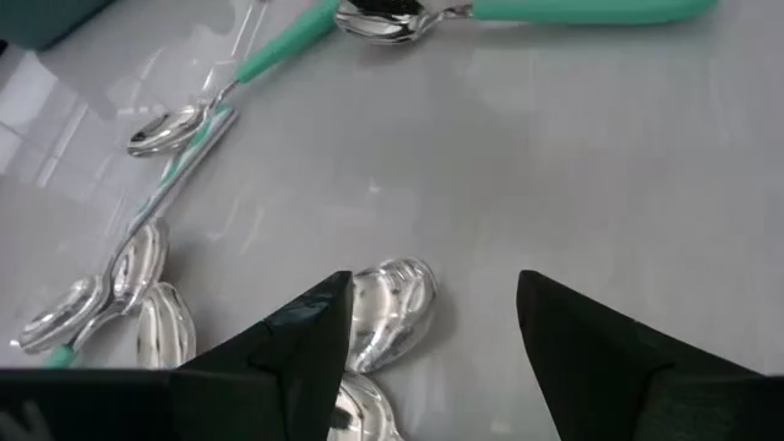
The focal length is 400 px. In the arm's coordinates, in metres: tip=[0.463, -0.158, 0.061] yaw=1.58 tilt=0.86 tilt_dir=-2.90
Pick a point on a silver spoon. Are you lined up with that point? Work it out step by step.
Silver spoon: at (396, 288)
Spot straight below the gripper: (459, 335)
Offset right in the image ~ -0.020 m
Offset up in the image ~ 0.014 m
Image right, in the arm's axes = (cos(yaw), sin(yaw)) = (cos(1.58), sin(1.58)) = (-0.009, 1.000)
Image up, in the arm's axes = (-sin(yaw), cos(yaw)) = (-1.000, -0.009)
Move = offset right * image right + offset up * image up = -0.020 * (-0.009, 1.000) + 0.014 * (-1.000, -0.009) = (-0.014, -0.020) m
Goal = tip + move = (0.463, -0.158) + (-0.014, -0.020) = (0.449, -0.178) m
Length of the move = sqrt((-0.014)**2 + (-0.020)**2) = 0.024 m
Lined up (within 0.02 m)? 0.024 >= 0.02, so no
